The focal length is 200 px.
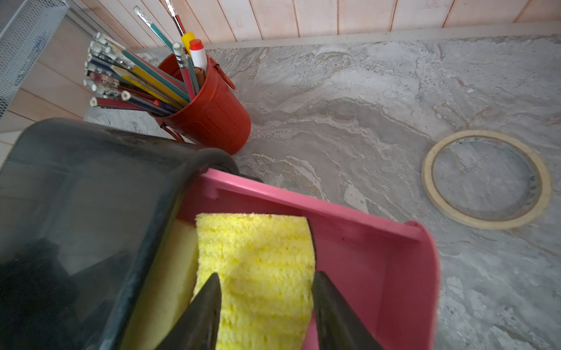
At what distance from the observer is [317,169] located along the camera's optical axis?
0.261m

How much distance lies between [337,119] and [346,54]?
0.104 meters

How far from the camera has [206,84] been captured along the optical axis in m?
0.217

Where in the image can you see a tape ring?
(486, 223)

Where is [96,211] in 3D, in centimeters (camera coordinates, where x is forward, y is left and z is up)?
(10.8, 9.5, -2.0)

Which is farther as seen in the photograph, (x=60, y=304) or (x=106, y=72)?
(x=106, y=72)

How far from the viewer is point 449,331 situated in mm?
176

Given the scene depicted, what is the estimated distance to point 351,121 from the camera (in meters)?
0.263

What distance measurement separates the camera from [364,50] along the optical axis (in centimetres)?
28.7

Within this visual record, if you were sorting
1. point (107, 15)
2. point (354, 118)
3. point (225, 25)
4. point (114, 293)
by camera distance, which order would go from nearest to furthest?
point (114, 293), point (354, 118), point (225, 25), point (107, 15)

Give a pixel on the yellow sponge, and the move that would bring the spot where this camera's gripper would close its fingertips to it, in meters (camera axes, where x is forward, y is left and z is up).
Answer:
(258, 243), offset (0.005, 0.006, 0.017)

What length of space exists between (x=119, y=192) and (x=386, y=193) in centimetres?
24.7

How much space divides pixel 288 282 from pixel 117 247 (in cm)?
8.4

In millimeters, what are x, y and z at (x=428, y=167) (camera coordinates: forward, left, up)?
(209, -171, 5)

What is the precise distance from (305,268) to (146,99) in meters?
0.204

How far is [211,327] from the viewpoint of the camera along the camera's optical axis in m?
0.079

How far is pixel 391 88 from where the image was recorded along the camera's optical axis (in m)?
0.256

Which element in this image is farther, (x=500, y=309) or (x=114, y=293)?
(x=500, y=309)

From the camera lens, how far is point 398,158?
0.755ft
